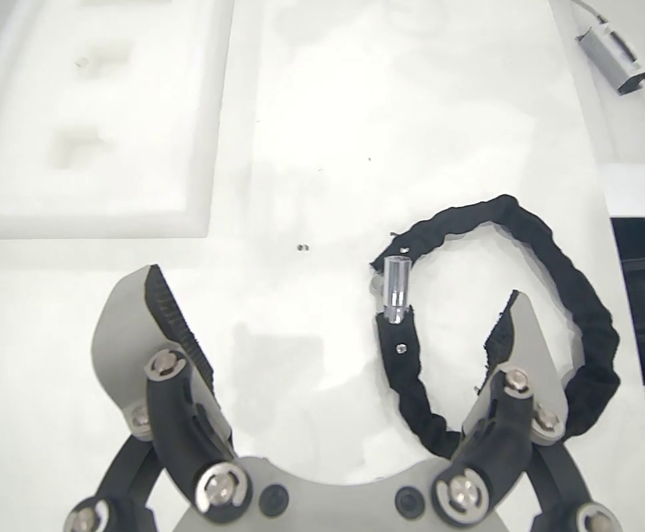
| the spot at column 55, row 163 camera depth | 10 inches |
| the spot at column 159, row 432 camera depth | 3 inches |
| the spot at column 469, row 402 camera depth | 9 inches |
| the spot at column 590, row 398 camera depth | 8 inches |
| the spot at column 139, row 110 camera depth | 11 inches |
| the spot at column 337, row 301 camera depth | 10 inches |
